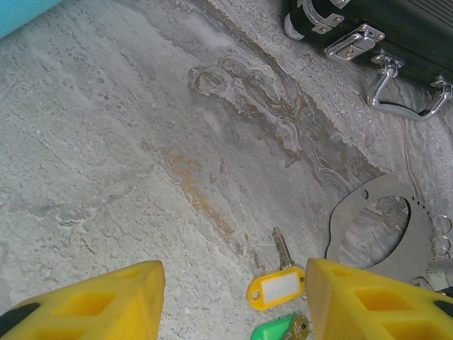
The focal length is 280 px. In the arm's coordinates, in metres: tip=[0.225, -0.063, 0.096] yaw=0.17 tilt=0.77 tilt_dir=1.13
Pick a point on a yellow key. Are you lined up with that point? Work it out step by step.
Yellow key: pixel (272, 290)
Going straight down, the gripper lands at: (166, 249)
Gap right in the picture ≈ 0.078 m
Gap up in the picture ≈ -0.033 m
Picture right, in the arm's axes = (cos(yaw), sin(yaw)) = (cos(0.17), sin(0.17)) = (0.986, 0.169)
Picture up, in the arm's axes = (-sin(yaw), cos(yaw)) = (-0.169, 0.986)
Move = gap right × picture right + gap up × picture up = 0.078 × (0.986, 0.169) + (-0.033) × (-0.169, 0.986) = (0.082, -0.019) m
New position = tip + move = (0.225, -0.063) + (0.082, -0.019) = (0.307, -0.082) m
Length of the move = √(0.082² + (-0.019)²) = 0.084 m
Lined up (within 0.02 m)? 0.084 ≥ 0.02, so no
